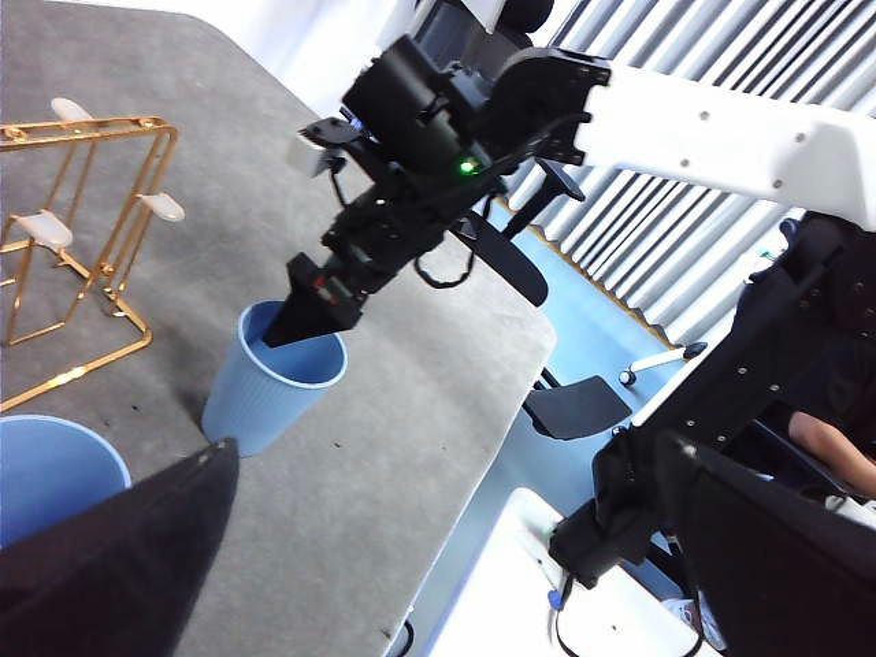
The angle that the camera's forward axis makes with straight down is 59 degrees.
